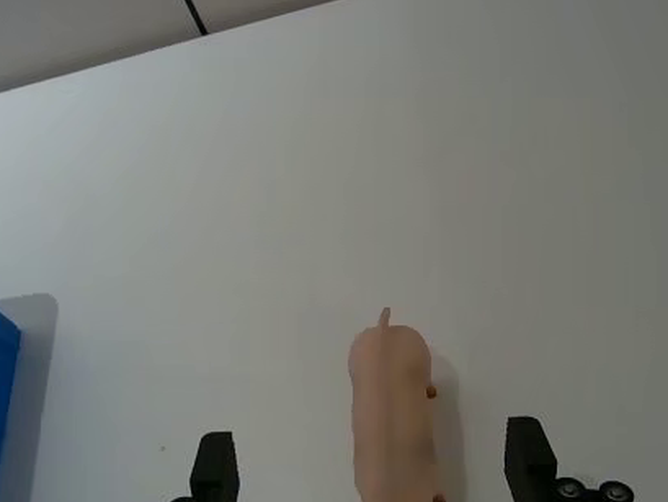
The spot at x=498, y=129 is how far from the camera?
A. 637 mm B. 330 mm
B
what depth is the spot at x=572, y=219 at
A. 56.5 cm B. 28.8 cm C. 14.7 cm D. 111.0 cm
B
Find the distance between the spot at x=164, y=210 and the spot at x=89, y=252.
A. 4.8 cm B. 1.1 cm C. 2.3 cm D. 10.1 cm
A
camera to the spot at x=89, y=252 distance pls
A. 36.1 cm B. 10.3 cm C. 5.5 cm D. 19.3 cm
A
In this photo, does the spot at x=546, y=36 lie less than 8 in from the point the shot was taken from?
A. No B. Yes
A
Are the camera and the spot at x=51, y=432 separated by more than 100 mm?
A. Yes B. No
A
